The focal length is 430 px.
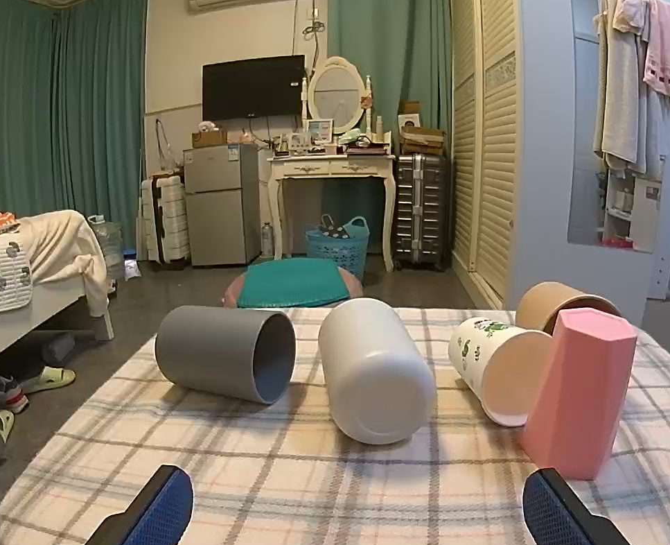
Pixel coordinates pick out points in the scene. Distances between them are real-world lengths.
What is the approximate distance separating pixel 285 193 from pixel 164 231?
859 millimetres

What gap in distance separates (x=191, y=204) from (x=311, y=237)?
1.016 metres

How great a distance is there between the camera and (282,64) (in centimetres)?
270.4

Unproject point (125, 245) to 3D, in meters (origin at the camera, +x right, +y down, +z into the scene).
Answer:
(-1.703, -0.276, 3.190)

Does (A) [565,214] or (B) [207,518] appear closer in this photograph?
(B) [207,518]

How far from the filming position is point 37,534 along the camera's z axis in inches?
6.74

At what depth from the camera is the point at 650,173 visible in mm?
1177

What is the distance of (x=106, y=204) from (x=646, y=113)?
3623 mm

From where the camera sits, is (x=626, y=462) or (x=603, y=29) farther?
(x=603, y=29)

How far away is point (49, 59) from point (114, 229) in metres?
1.862

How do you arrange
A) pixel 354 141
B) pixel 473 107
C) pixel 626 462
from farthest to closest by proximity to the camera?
pixel 354 141, pixel 473 107, pixel 626 462

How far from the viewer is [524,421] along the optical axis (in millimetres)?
266

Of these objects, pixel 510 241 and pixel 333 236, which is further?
pixel 333 236

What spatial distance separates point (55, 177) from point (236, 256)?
2.010m

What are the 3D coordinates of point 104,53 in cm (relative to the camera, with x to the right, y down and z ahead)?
(-191.8, -193.4, 287.7)

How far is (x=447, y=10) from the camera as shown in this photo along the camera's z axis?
247.7cm

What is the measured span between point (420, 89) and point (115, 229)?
2.306 m

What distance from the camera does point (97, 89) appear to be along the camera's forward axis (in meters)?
2.971

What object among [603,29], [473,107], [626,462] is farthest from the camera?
[473,107]

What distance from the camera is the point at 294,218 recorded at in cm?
286.7

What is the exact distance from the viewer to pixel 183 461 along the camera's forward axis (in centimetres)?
24.8

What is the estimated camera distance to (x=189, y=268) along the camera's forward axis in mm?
2856

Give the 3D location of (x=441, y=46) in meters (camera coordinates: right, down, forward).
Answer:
(0.686, -1.576, 2.559)
